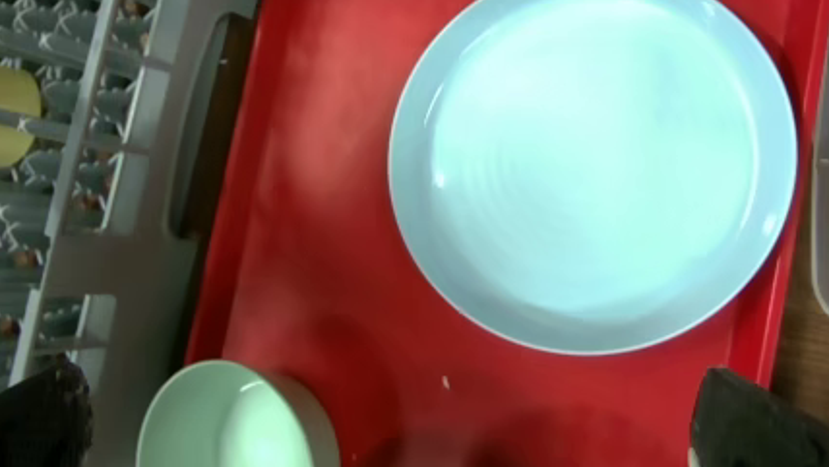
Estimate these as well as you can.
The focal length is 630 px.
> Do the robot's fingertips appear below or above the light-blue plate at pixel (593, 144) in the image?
below
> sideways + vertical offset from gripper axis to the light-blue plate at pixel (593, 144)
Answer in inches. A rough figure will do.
right: 4 in; down: 2 in
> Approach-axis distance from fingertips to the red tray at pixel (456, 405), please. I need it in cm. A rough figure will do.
17 cm
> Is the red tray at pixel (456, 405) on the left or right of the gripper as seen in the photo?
right
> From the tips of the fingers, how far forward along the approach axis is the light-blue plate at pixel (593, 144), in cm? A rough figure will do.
21 cm
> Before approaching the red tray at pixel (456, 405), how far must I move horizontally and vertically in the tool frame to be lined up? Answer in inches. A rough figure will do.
right: 1 in; down: 7 in
